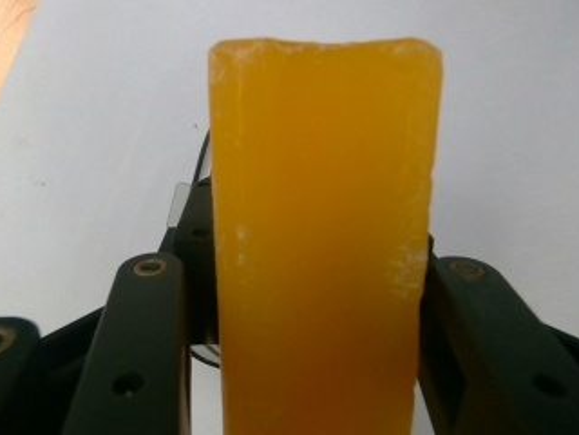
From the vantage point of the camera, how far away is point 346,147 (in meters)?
0.068

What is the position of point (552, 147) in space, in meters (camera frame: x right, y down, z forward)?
(0.137, -0.037, 0.215)

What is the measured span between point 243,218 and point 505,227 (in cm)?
18.7

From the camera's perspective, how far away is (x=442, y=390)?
7.4cm

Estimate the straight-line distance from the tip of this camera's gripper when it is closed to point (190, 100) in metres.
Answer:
0.149

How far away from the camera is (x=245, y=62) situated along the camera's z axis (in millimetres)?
65

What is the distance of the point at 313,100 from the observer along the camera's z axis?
0.218 feet

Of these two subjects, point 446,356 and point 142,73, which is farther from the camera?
point 142,73

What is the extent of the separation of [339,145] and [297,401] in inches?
1.90

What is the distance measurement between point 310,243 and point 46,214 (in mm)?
218

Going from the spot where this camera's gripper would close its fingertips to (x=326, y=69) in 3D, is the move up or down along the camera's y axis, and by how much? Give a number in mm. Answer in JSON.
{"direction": "up", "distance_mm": 20}

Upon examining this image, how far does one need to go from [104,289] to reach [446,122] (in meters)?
0.214

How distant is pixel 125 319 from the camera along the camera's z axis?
0.062 meters

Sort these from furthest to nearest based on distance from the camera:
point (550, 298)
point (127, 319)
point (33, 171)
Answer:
point (33, 171) > point (550, 298) > point (127, 319)

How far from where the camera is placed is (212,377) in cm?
21.6

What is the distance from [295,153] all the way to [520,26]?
21.8cm

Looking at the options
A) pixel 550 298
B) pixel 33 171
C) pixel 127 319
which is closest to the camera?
pixel 127 319

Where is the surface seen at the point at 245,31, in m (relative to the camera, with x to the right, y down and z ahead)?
(-0.027, -0.110, 0.232)

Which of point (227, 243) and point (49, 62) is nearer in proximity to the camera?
point (227, 243)

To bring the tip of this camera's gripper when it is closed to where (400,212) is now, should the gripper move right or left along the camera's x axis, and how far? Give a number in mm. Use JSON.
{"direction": "right", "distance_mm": 23}

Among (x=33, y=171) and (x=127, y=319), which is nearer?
(x=127, y=319)

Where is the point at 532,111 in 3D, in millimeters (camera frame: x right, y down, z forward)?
(129, -56, 217)

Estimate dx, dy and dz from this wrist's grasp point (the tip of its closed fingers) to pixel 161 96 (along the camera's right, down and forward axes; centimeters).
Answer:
(-7.4, -6.8, 12.3)

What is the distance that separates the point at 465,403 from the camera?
6.4 centimetres

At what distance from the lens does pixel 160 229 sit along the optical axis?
0.223 metres

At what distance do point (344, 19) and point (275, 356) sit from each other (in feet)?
0.692

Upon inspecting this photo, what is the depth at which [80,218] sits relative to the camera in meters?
0.226
